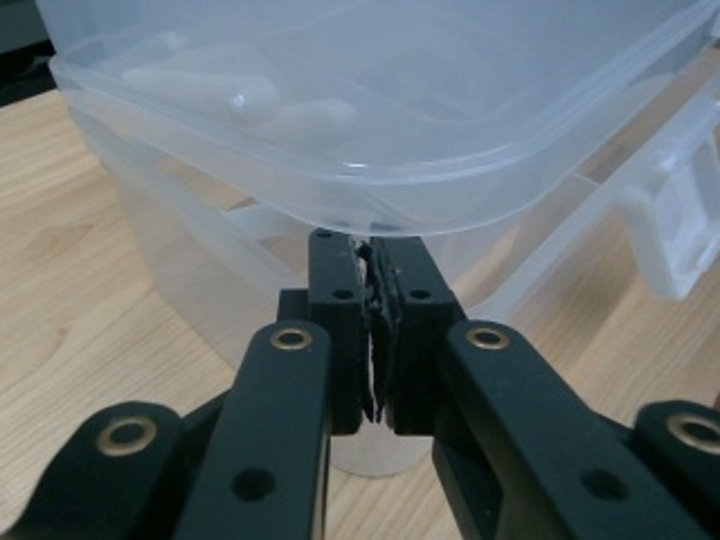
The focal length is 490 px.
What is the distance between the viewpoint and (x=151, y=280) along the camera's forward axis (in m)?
0.25

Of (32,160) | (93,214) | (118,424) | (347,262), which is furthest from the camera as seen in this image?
(32,160)

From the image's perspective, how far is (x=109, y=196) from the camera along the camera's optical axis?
298 millimetres

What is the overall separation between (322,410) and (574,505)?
0.098ft

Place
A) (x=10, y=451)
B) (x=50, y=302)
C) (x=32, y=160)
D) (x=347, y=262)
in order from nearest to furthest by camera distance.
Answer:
(x=347, y=262)
(x=10, y=451)
(x=50, y=302)
(x=32, y=160)

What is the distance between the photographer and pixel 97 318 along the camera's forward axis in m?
0.23

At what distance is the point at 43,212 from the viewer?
284mm

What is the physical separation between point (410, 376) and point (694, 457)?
1.66 inches

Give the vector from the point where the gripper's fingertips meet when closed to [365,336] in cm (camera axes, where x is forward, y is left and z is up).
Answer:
(-2.1, 0.1, -1.0)

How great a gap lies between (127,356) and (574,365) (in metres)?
0.21

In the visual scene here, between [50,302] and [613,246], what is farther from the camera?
[613,246]

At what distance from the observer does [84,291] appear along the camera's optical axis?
24.5cm

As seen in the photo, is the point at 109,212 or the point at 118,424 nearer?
the point at 118,424

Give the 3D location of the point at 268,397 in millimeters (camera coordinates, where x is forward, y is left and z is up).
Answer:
(64, 12, -17)

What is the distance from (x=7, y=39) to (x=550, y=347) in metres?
1.69

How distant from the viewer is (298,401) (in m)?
0.06

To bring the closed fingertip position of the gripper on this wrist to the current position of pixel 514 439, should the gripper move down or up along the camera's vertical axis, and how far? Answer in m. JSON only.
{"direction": "down", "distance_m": 0.018}

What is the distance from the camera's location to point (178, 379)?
0.21 m

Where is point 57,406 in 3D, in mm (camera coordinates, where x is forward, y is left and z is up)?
(201, 131, -59)

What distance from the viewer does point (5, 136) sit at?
339 mm

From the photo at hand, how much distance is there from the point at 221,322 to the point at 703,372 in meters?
0.22

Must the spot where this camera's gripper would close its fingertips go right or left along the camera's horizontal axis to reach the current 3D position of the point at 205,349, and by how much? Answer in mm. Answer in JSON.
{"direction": "left", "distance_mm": 75}

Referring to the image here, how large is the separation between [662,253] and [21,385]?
26.7 cm

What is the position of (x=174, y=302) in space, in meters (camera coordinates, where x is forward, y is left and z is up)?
(0.234, 0.091, -0.016)

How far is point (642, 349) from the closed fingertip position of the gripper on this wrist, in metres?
0.19

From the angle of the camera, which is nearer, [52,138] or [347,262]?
[347,262]

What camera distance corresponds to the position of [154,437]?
0.192 feet
